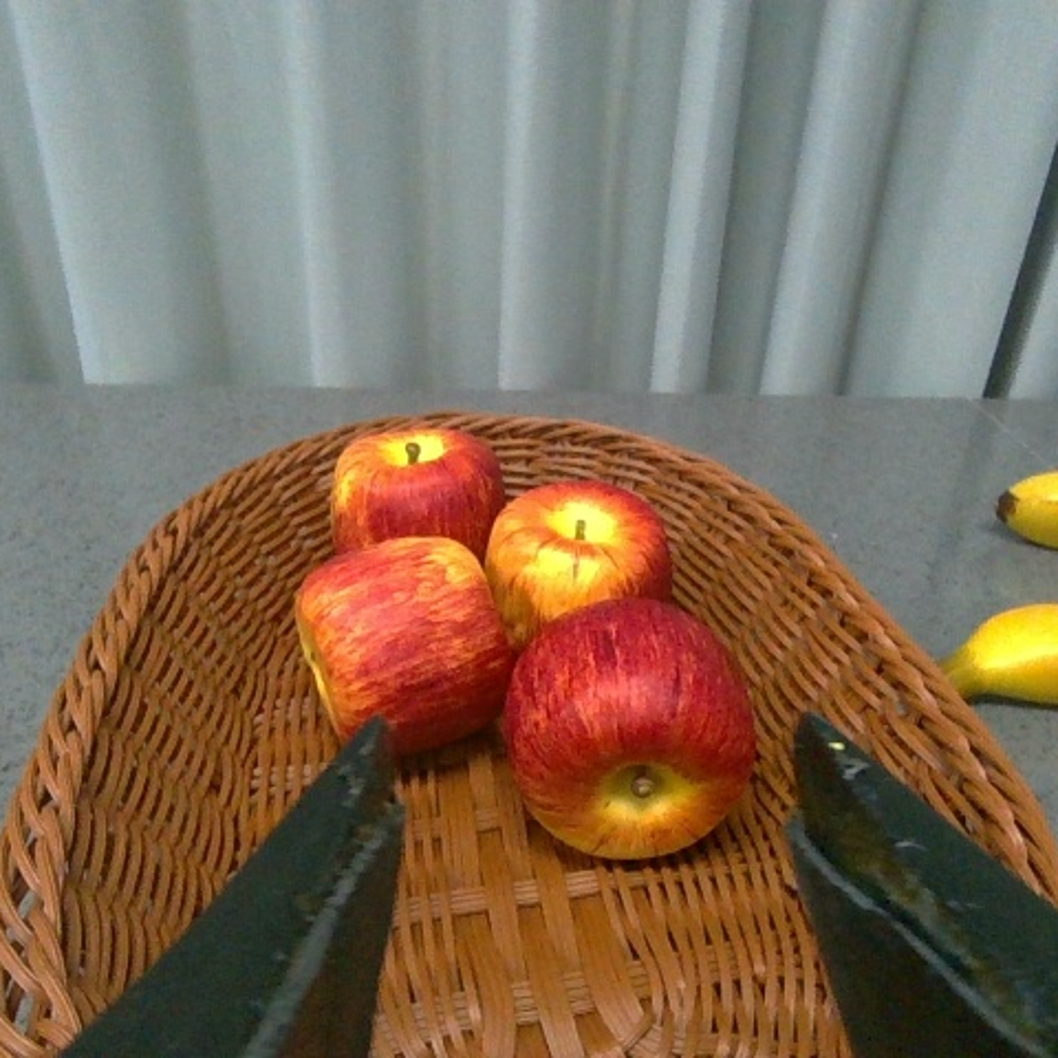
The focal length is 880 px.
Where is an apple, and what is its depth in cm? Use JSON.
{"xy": [624, 726], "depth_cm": 22.0}
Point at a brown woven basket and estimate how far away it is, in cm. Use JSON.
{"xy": [184, 732], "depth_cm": 26.8}
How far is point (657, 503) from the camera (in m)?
0.367
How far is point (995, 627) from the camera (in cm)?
33.4
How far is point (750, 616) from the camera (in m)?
0.317
